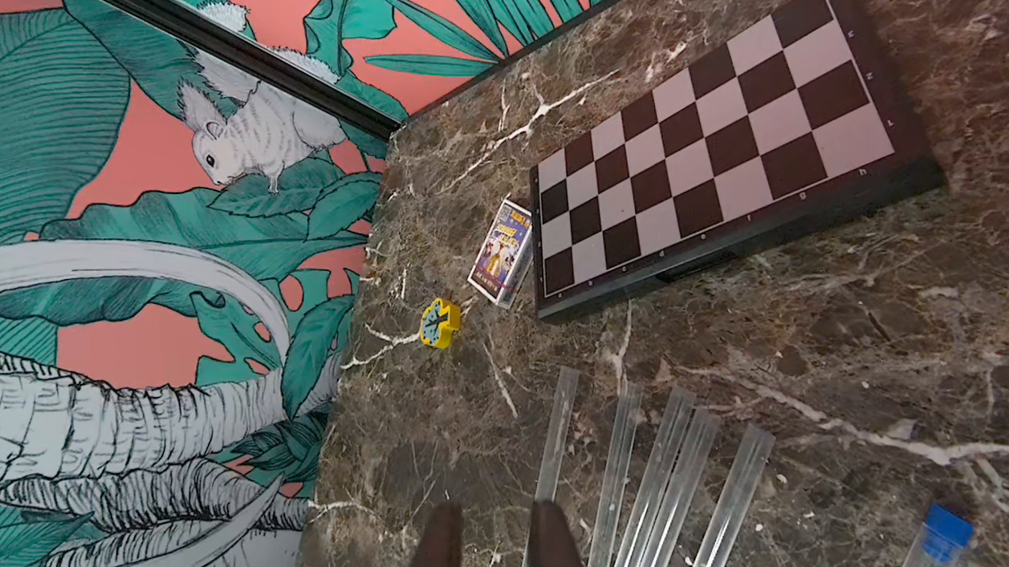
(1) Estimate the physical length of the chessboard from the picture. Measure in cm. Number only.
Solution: 27.2
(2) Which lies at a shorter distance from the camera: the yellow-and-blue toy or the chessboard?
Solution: chessboard
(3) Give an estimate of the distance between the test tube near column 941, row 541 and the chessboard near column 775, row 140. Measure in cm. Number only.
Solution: 20.6
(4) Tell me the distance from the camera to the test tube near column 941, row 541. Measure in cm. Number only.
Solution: 23.9
